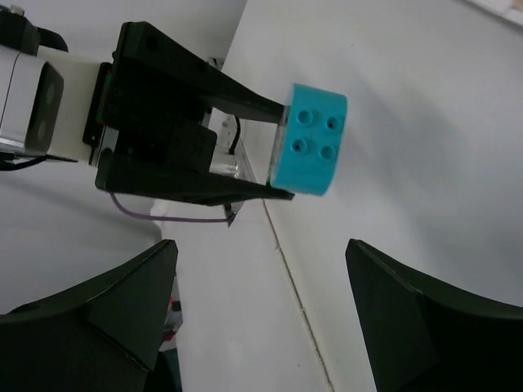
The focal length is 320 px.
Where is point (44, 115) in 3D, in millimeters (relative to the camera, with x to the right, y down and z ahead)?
(-105, -40, 149)

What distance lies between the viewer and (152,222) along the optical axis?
52.92 inches

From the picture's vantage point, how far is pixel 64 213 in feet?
3.745

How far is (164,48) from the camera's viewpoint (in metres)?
0.184

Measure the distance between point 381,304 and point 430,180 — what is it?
220 mm

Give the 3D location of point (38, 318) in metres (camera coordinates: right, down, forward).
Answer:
(-0.044, 0.023, 0.061)

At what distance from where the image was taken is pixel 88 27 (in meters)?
0.690

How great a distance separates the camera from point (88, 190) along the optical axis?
111.0cm

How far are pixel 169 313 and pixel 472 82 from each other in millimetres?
883

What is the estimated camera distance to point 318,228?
420 mm

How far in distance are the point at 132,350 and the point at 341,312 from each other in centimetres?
32.0

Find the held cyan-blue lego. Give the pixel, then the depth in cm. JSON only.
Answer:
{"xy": [310, 139], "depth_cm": 17.8}

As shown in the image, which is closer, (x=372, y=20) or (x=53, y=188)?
(x=372, y=20)

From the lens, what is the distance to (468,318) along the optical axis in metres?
0.062

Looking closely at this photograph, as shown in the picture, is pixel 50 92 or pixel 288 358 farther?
pixel 288 358

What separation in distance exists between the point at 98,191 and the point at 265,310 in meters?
0.876

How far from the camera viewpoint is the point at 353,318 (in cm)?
36.1

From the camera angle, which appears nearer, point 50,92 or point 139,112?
point 50,92
